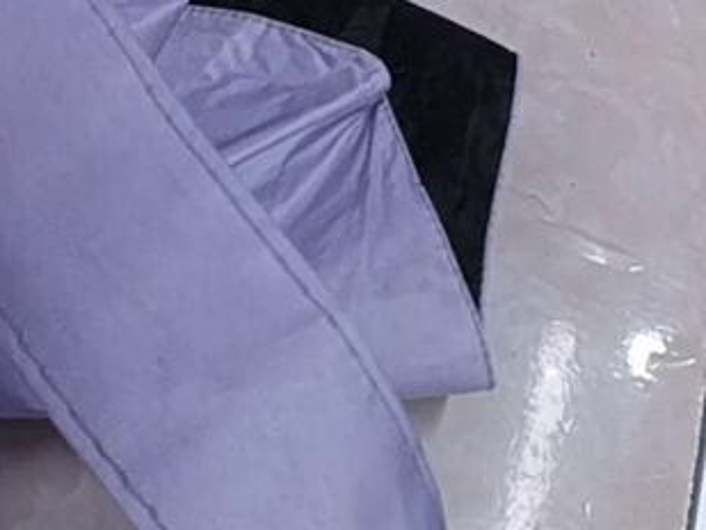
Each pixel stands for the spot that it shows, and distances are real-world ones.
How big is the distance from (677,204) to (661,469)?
82 mm

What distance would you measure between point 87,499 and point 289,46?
111 millimetres

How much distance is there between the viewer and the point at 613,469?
0.185 metres

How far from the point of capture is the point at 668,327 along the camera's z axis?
0.674 ft

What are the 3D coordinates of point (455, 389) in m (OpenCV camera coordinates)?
(0.021, 0.025, 0.162)

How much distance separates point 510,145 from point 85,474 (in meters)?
0.142

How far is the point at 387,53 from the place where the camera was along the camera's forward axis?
19.3 cm

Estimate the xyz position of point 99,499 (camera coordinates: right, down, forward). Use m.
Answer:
(-0.055, 0.049, 0.163)

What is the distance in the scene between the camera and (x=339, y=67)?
183mm

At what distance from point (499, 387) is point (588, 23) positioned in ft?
0.441

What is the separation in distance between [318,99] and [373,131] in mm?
14

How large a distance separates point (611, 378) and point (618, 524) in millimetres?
38

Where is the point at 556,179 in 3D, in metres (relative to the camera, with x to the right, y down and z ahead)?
(0.057, -0.025, 0.221)

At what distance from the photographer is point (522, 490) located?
0.588ft

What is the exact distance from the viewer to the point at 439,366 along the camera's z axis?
0.526 ft

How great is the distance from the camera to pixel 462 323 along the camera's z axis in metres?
0.164

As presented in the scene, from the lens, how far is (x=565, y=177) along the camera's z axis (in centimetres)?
22.2

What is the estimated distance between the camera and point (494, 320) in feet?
0.650
